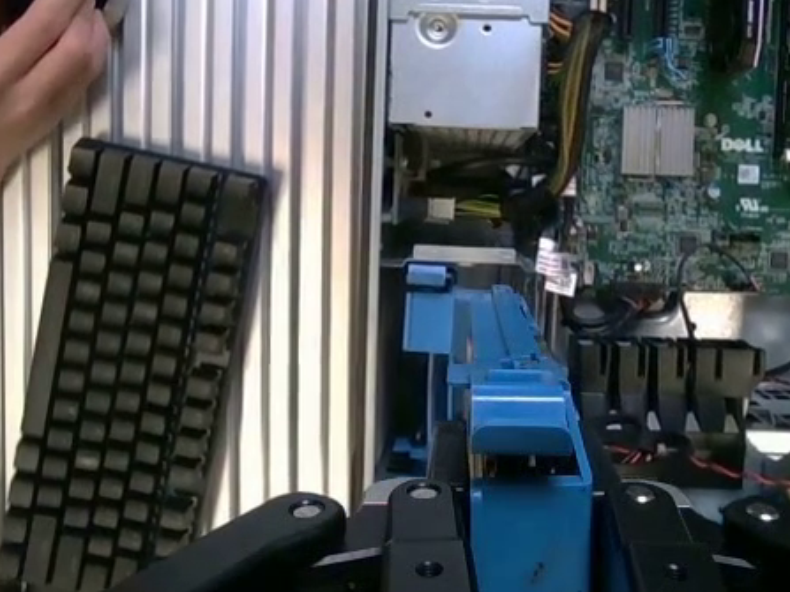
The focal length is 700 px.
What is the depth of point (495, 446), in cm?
12.2
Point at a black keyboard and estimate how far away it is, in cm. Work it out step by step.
Pixel: (154, 239)
Opposite edges: (26, 390), (216, 425)
Size in the image = √((216 − 26)² + (425 − 390)²) = 193 px
Real size ≈ 12.1 cm
Distance from the camera = focal length × real size ÷ size in the image = 700 × 12.1 ÷ 193 = 43.9 cm
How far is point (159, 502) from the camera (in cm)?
44.4
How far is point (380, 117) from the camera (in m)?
0.288
